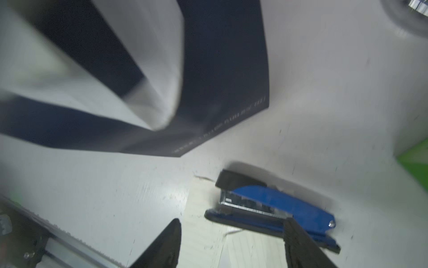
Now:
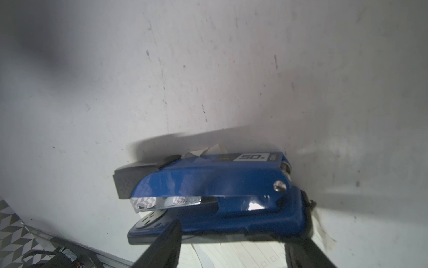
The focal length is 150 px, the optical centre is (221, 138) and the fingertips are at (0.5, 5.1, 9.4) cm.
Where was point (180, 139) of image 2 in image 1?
[269, 175]
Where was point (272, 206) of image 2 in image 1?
[323, 232]
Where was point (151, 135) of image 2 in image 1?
[251, 163]
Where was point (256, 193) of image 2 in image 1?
[318, 223]
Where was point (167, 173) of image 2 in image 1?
[270, 190]
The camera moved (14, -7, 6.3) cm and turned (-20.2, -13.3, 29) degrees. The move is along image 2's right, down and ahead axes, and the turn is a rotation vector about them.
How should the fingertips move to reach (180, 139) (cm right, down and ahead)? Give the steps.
Match in image 1: (269, 175)
Lens distortion: small
Corrected for the turn = (269, 175) rotated by (20.2, 13.3, -29) degrees = (310, 84)
Disparity in x = 310 − 180 = 130 px
Pixels from centre = 310 − 221 = 89 px
Depth = (focal length × move right − pixels from centre × move ahead) / disparity = (150 × 14 − 89 × 6.3) / 130 = (2100 − 560.7) / 130 = 1539.3 / 130 = 11.8 cm
Right of the camera = (x − centre x) × depth / focal length = (180 − 221) × 11.8 / 150 = -3.2 cm
Down from the camera = (y − centre y) × depth / focal length = (139 − 138) × 11.8 / 150 = 0.1 cm
Offset = (right, down, depth) − fingertips = (-3.2, 0.1, 11.8) − (0.5, 5.1, 9.4) = (-3.7, -5.0, 2.4) cm
Would the fingertips close on that exact spot? no
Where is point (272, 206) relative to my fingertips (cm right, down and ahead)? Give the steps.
Match in image 1: (323, 232)
Lens distortion: small
Corrected for the turn = (323, 232) rotated by (20.2, 13.3, -29) degrees = (396, 110)
Disparity in x = 396 − 272 = 124 px
Pixels from centre = 396 − 221 = 175 px
Depth = (focal length × move right − pixels from centre × move ahead) / disparity = (150 × 14 − 175 × 6.3) / 124 = (2100 − 1102.5) / 124 = 997.5 / 124 = 8.0 cm
Right of the camera ≈ 2.7 cm
Down from the camera ≈ 3.4 cm
Offset = (right, down, depth) − fingertips = (2.7, 3.4, 8.0) − (0.5, 5.1, 9.4) = (2.2, -1.7, -1.4) cm
Would the fingertips close on that exact spot? no
